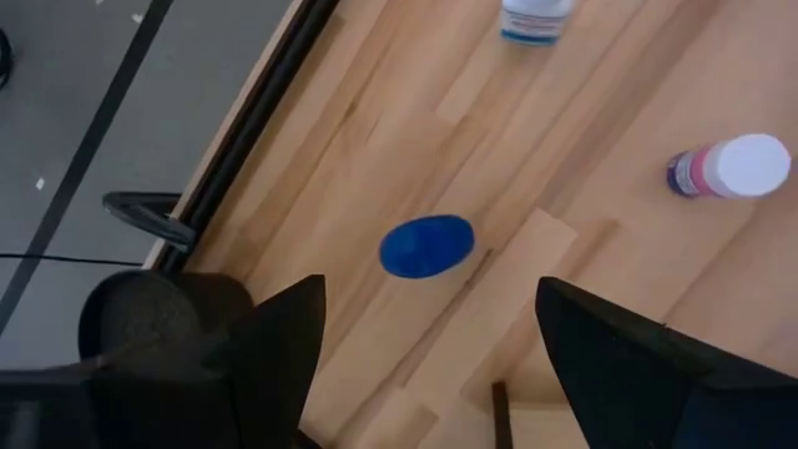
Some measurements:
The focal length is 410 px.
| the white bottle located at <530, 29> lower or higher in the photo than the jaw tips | higher |
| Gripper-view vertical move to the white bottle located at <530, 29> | up |
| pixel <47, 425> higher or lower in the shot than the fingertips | lower |
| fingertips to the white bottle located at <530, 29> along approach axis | 9.6 inches |
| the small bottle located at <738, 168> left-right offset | 7.7 inches right |
